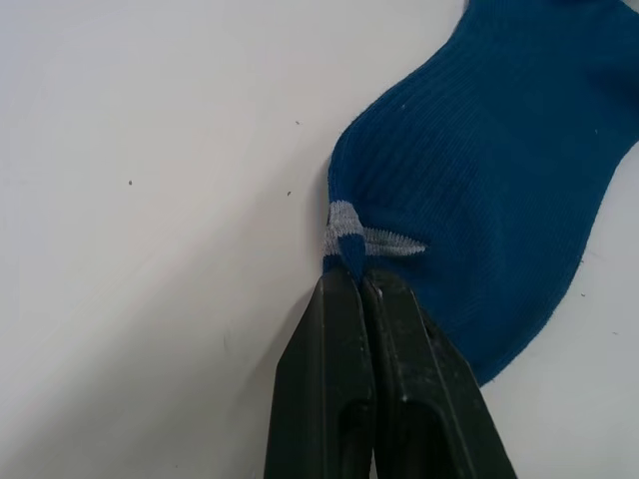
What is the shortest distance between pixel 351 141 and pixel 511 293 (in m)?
0.06

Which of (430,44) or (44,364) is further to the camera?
(430,44)

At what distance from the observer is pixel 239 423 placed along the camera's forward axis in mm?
89

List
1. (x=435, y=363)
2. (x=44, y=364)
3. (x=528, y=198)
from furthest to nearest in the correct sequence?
(x=528, y=198)
(x=44, y=364)
(x=435, y=363)

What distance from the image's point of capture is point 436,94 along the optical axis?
0.12m

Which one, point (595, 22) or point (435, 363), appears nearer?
point (435, 363)

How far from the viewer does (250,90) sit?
0.406 ft

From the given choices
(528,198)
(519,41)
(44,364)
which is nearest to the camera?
(44,364)

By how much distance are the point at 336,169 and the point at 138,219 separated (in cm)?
5.3

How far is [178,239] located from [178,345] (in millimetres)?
26

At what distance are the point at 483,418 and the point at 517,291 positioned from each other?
5.6cm

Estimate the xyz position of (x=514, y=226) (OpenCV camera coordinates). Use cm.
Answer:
(5.7, -0.4, 11.2)

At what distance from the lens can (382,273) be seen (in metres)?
0.08

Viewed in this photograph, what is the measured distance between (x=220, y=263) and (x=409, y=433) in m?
0.06

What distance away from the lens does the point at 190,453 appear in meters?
0.09

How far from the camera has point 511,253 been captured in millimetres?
108

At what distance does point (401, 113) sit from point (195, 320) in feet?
0.25

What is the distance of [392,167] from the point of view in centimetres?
10.5

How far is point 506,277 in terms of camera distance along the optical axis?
0.10 m

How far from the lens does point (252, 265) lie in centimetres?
9.9

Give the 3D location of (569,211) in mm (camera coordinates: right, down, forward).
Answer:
(79, -9, 120)

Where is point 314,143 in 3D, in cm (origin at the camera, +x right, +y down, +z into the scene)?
(-0.1, -2.8, 11.4)

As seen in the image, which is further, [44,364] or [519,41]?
[519,41]
